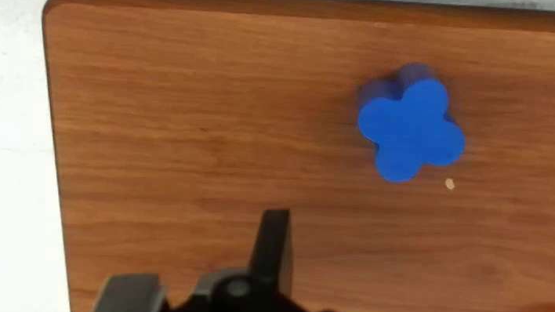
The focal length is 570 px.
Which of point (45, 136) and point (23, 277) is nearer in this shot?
point (45, 136)

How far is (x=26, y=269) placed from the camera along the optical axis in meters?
1.251

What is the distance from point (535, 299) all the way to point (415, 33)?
0.479 ft

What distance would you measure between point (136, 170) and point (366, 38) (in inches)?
5.01

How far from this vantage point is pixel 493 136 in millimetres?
253

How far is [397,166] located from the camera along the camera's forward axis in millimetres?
226

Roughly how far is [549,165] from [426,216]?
62mm

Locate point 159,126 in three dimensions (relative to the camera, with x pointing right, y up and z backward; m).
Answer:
(-0.054, 0.014, -0.279)

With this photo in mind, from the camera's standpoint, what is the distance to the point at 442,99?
214 mm

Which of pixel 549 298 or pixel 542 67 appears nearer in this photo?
pixel 542 67

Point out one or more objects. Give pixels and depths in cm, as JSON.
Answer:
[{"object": "table", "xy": [198, 118], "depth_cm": 27.4}, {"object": "blue block", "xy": [411, 129], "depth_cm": 22.0}]

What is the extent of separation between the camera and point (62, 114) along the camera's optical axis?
0.286 metres

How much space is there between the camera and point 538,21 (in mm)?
239

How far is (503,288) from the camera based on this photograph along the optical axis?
0.275 meters

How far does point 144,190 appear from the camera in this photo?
291 mm

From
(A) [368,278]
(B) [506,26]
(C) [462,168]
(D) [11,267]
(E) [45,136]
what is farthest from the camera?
(D) [11,267]

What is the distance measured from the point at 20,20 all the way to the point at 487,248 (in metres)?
1.027

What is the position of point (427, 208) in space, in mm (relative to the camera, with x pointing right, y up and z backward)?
(72, -25, -269)
